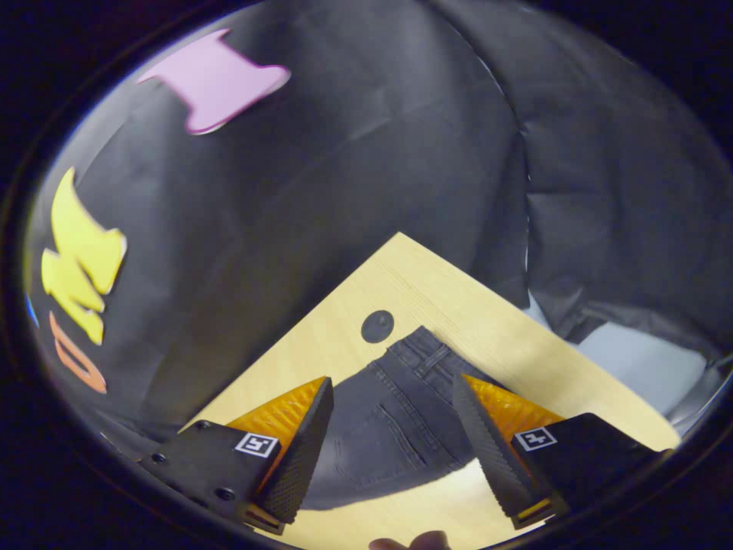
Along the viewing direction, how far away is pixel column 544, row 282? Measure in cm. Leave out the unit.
72.1
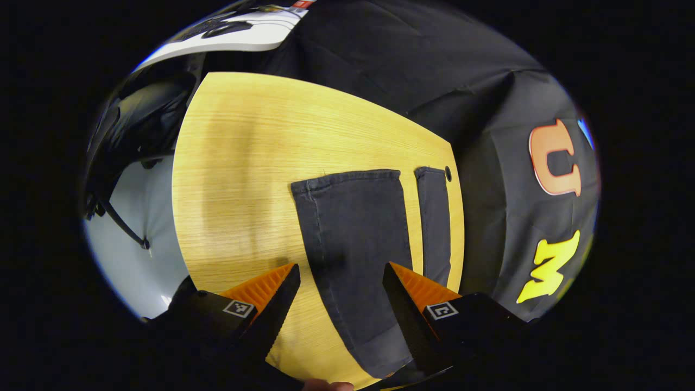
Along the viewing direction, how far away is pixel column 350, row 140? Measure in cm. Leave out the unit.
22.4
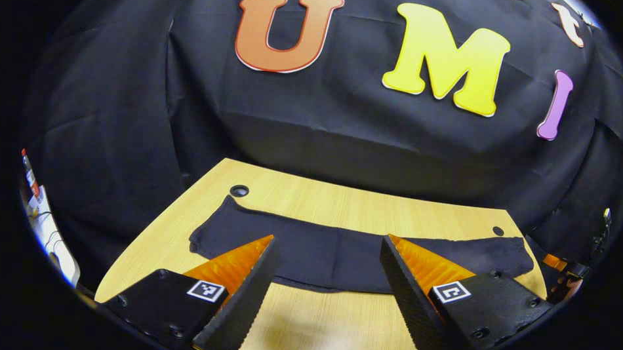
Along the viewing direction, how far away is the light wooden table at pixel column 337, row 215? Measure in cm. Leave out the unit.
53.5
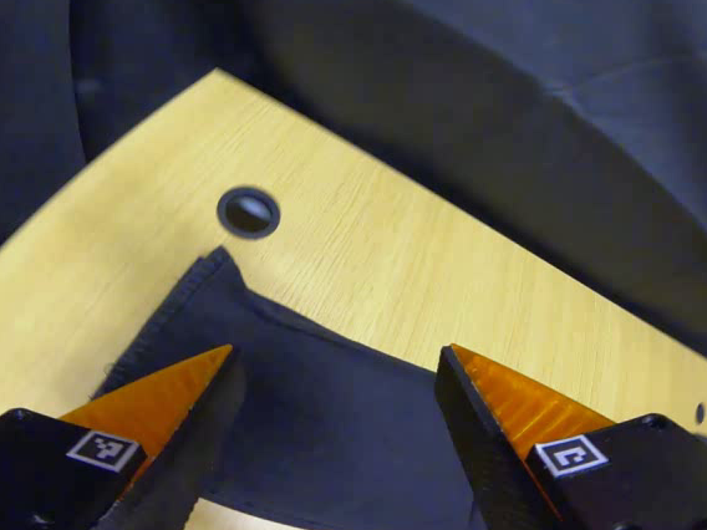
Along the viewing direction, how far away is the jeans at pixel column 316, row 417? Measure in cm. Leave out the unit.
27.1
